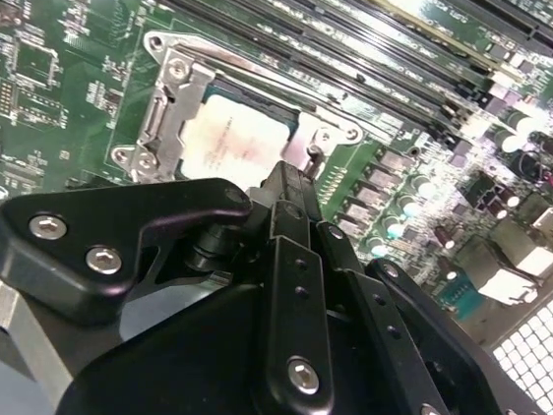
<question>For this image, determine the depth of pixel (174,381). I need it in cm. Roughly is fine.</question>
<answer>approximately 6cm</answer>
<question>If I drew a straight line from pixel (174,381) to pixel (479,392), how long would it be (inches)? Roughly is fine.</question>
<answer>approximately 3in</answer>
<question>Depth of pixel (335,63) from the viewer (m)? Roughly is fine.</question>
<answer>approximately 0.17m</answer>
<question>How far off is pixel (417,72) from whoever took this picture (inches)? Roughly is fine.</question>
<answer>approximately 7in</answer>
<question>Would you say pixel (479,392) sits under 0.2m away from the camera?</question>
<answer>yes</answer>
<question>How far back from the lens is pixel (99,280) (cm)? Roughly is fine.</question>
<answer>approximately 6cm</answer>
